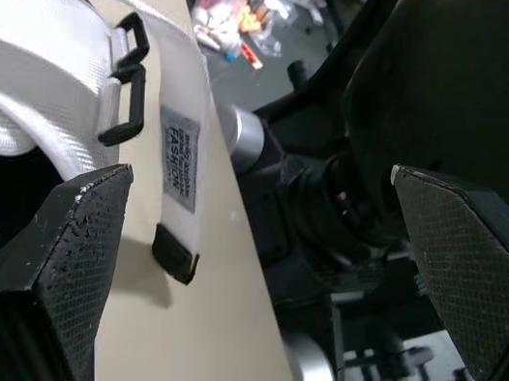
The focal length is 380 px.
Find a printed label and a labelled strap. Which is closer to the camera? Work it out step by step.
Printed label: pixel (180, 130), depth ≈ 13.5 cm
Labelled strap: pixel (175, 259), depth ≈ 15.9 cm
Compare the depths: 13.5 < 15.9
Closer: printed label
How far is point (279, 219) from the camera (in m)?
0.325
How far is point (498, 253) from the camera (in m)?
0.065
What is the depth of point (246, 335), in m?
0.169
